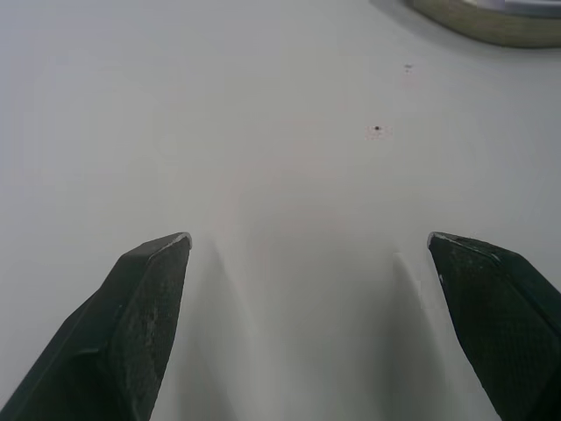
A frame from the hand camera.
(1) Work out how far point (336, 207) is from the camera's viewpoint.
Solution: 4.9 in
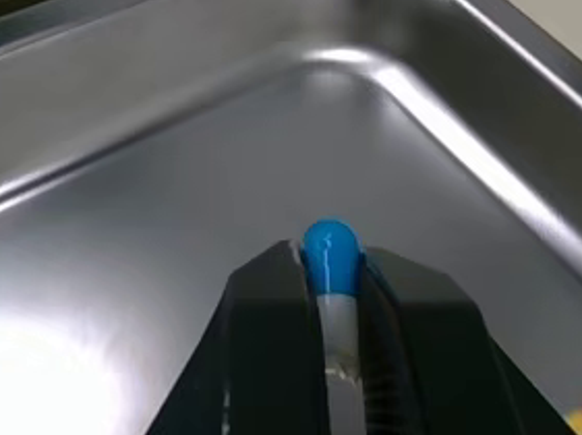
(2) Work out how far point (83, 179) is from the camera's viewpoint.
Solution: 7.3 in
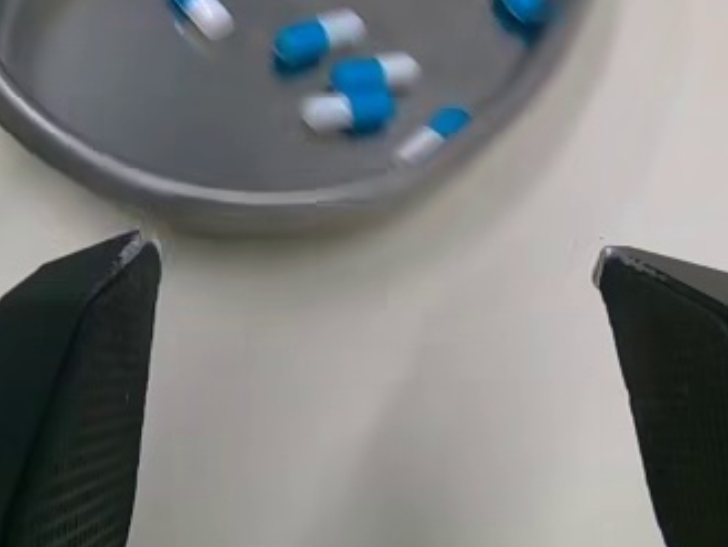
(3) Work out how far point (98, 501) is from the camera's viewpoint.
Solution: 3.0 in
